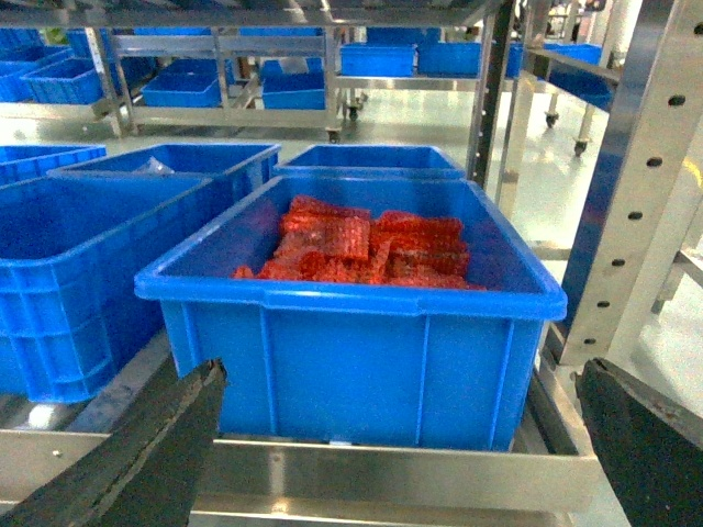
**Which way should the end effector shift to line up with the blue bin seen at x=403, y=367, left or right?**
right

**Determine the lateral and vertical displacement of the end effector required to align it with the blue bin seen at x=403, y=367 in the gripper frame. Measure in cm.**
right: 2.5 and down: 18.5

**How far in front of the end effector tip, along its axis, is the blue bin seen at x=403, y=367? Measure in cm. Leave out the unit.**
20.7

